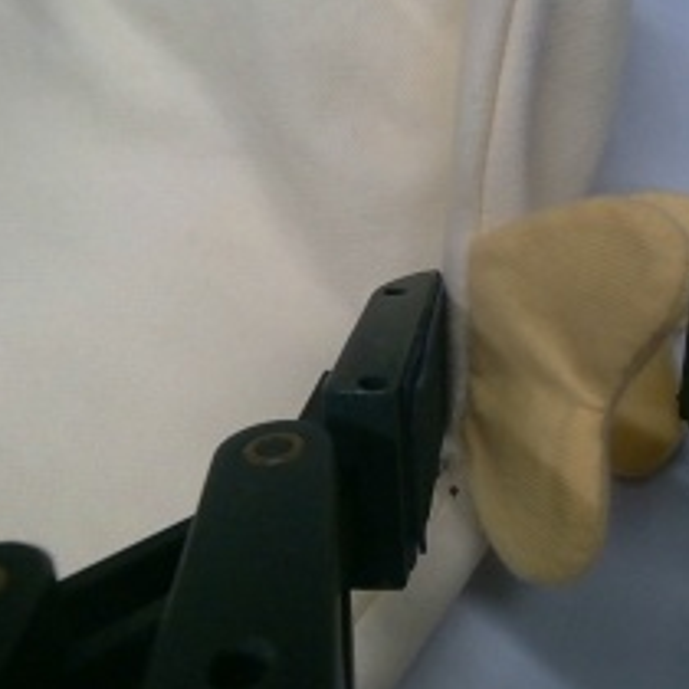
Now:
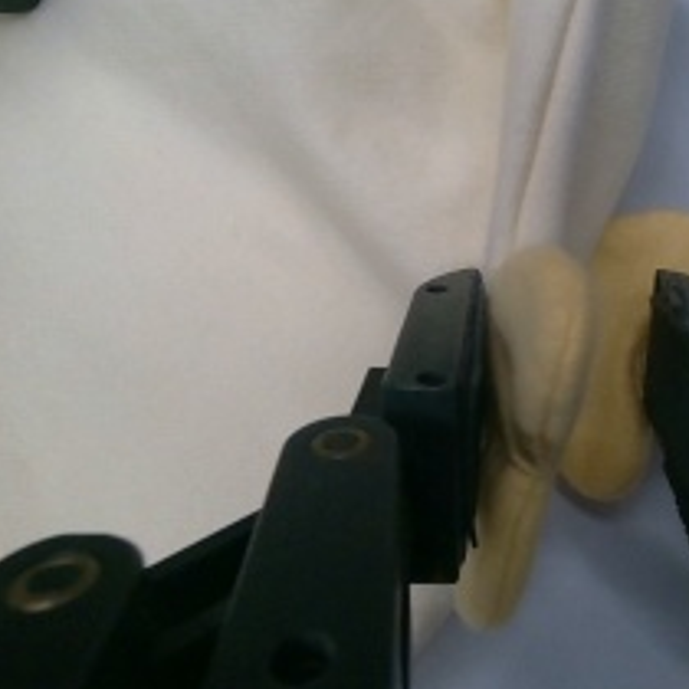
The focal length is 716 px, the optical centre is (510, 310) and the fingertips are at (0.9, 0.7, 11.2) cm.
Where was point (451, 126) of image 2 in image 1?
[422, 111]
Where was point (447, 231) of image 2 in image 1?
[414, 224]
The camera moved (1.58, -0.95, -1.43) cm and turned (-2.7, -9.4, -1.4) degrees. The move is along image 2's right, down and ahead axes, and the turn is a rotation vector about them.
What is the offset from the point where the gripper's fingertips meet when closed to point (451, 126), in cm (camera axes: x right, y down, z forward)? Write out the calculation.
In image 1: (422, 111)
Lens distortion: small
Without the rotation = (422, 111) rotated by (2.7, 9.4, 1.4) degrees = (545, 75)
Parallax in x = 545 - 451 = 94 px
Pixels from centre = 545 - 510 = 35 px
Depth = (focal length * move right - pixels from centre * move ahead) / parallax = (716 * 1.58 - 35 * (-1.43)) / 94 = (1131.28 - (-50.05)) / 94 = 1181.33 / 94 = 12.6 cm
Right of the camera = (x - centre x) * depth / focal length = (451 - 510) * 12.6 / 716 = -1.0 cm
Down from the camera = (y - centre y) * depth / focal length = (126 - 310) * 12.6 / 716 = -3.2 cm
From the fingertips = (right, down, depth) - fingertips = (-1.0, -3.2, 12.6) - (0.9, 0.7, 11.2) = (-1.9, -3.9, 1.4) cm
Would the fingertips close on that exact spot? no
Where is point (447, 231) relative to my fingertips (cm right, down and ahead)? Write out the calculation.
In image 1: (414, 224)
Lens distortion: small
Without the rotation = (414, 224) rotated by (2.7, 9.4, 1.4) degrees = (534, 189)
Parallax in x = 534 - 447 = 87 px
Pixels from centre = 534 - 510 = 24 px
Depth = (focal length * move right - pixels from centre * move ahead) / parallax = (716 * 1.58 - 24 * (-1.43)) / 87 = (1131.28 - (-34.32)) / 87 = 1165.6 / 87 = 13.4 cm
Right of the camera = (x - centre x) * depth / focal length = (447 - 510) * 13.4 / 716 = -1.2 cm
Down from the camera = (y - centre y) * depth / focal length = (231 - 310) * 13.4 / 716 = -1.5 cm
From the fingertips = (right, down, depth) - fingertips = (-1.2, -1.5, 13.4) - (0.9, 0.7, 11.2) = (-2.1, -2.2, 2.2) cm
Would the fingertips close on that exact spot? no
